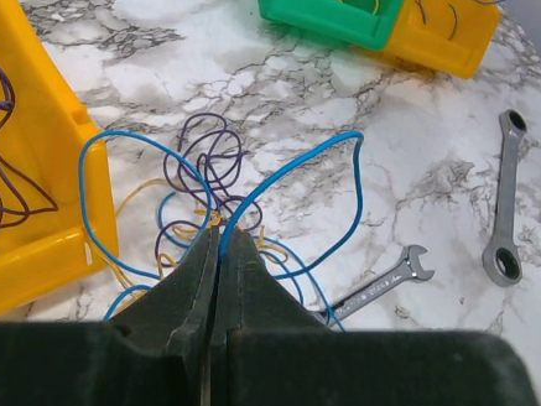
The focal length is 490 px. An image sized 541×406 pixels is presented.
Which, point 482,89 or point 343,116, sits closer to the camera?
point 343,116

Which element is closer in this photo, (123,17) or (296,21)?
(123,17)

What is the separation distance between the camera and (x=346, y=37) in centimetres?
42.1

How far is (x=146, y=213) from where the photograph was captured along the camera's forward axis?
11.42 inches

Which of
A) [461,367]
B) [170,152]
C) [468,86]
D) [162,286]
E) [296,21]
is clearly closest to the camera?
[461,367]

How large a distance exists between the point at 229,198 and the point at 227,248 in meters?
0.195

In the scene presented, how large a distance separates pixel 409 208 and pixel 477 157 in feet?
0.440

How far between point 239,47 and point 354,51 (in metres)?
0.133

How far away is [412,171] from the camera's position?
0.433 metres

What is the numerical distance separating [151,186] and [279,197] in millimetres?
93

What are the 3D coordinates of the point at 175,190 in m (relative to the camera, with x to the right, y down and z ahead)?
(-0.061, -0.008, 0.307)

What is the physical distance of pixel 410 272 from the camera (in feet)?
1.228

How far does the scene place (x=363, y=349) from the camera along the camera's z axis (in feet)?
0.108

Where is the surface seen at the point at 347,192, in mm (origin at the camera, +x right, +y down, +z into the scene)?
(60, -8, 382)

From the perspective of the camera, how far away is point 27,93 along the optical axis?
0.713 feet

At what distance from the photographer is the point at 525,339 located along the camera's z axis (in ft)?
1.365

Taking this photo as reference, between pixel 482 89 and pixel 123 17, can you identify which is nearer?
pixel 123 17

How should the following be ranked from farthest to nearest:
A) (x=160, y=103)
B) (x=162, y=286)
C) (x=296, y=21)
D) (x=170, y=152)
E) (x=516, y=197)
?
(x=516, y=197) > (x=296, y=21) > (x=160, y=103) > (x=170, y=152) > (x=162, y=286)

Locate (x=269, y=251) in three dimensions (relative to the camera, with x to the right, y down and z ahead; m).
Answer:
(-0.001, 0.032, 0.324)

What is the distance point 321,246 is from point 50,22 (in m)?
0.239

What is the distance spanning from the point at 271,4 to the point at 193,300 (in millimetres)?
341

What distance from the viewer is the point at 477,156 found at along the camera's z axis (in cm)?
49.5

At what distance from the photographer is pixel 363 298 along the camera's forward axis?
34.4 centimetres
